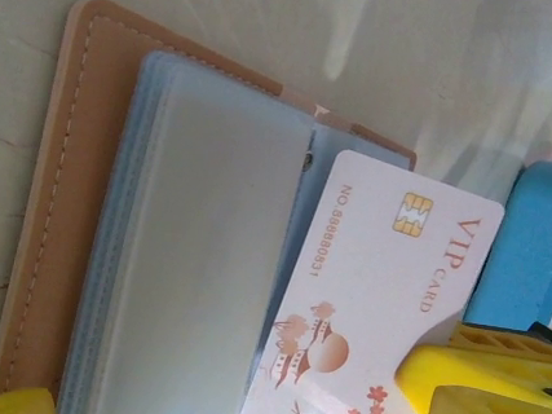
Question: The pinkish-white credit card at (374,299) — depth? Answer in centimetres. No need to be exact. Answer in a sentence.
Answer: The pinkish-white credit card at (374,299) lies at roughly 15 cm from the camera.

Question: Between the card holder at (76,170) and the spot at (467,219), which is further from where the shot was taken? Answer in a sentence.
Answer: When the spot at (467,219) and the card holder at (76,170) are compared by camera distance, the farther is the spot at (467,219).

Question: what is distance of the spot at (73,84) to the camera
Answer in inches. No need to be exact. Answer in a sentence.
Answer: Relative to the camera, the spot at (73,84) sits at a depth of 4 in.

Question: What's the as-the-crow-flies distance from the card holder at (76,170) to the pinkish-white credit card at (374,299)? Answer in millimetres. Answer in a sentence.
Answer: A string stretched from the card holder at (76,170) to the pinkish-white credit card at (374,299) would measure 92 mm.

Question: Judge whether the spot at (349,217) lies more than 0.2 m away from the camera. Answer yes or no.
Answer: No

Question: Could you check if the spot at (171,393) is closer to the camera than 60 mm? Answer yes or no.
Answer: No

